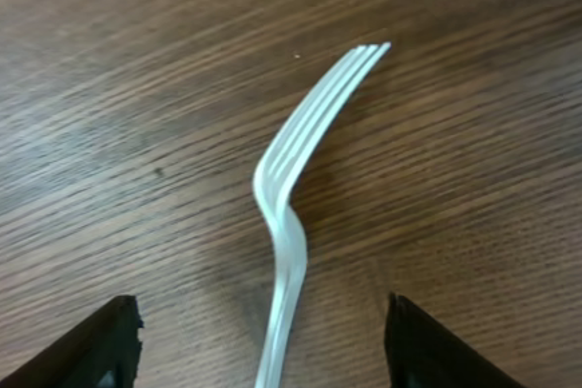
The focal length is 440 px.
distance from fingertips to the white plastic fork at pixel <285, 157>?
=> about 4.3 centimetres
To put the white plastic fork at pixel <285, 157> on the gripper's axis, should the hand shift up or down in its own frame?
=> up
